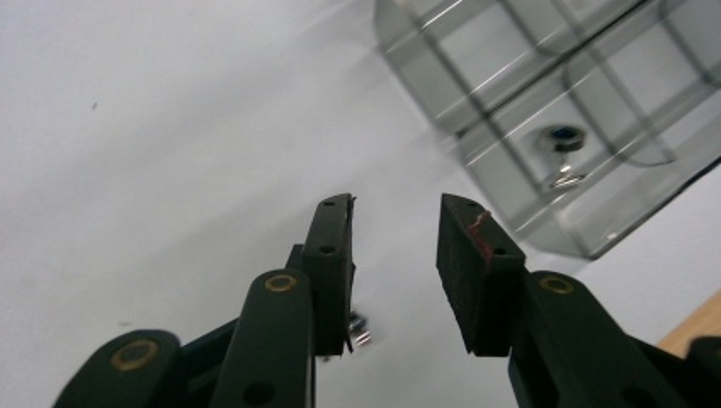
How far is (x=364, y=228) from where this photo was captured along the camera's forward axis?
163 mm

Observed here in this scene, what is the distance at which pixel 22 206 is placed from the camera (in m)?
0.15

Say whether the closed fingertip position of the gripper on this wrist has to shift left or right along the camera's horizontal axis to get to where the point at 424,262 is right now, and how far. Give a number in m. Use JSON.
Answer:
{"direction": "right", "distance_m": 0.019}

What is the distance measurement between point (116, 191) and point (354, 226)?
104 millimetres

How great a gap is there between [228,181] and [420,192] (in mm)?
84

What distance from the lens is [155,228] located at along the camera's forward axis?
15.8 centimetres

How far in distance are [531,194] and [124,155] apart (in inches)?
7.07

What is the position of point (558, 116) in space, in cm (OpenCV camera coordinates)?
(9.1, -4.0, 16.9)

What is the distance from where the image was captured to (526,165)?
0.17 meters

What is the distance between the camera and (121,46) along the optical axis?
0.16 m

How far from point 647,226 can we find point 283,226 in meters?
0.17

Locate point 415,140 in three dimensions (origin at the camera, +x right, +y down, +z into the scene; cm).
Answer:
(2.5, -2.9, 16.6)

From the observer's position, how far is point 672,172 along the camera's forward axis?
14.7 cm

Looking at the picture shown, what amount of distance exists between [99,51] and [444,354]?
0.20m

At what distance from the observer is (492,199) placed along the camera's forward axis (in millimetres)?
165

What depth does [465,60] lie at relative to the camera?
16.7 cm

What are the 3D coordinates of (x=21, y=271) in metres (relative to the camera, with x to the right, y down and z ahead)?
(-0.143, 0.028, 0.154)

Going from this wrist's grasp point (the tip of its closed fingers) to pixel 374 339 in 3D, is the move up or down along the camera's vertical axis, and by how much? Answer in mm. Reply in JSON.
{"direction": "down", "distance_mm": 51}

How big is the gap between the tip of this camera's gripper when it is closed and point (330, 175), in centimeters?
5.8

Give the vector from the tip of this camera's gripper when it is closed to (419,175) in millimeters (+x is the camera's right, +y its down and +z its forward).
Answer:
(16, -20, 52)

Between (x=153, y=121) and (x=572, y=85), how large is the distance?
0.616 feet

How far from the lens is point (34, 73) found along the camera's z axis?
6.20 inches
